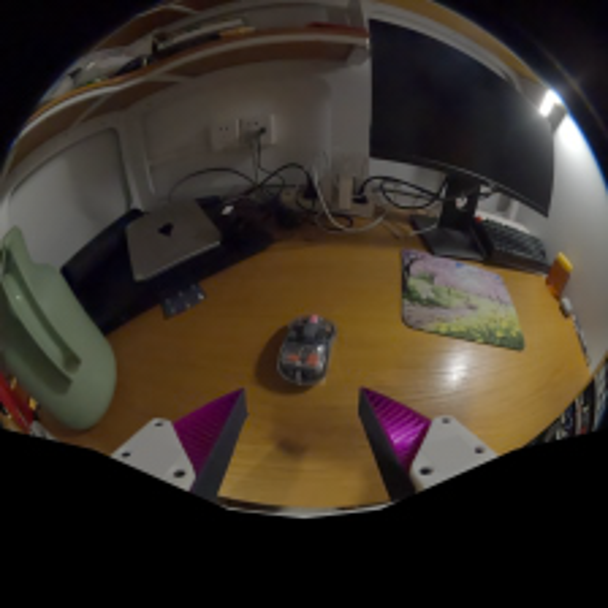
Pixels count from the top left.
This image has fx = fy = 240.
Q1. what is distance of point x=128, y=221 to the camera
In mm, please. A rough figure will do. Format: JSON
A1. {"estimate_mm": 435}

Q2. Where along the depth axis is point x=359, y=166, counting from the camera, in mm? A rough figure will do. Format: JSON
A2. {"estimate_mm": 541}

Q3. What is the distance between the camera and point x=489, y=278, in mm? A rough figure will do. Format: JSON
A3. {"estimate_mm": 398}

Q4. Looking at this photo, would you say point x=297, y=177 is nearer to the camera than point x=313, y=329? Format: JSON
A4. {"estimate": false}

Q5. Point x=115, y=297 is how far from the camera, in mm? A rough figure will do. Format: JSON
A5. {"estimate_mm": 319}

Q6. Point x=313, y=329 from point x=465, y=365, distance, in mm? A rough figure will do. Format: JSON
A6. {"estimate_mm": 221}

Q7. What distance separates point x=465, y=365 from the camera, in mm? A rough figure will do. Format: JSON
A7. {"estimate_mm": 266}

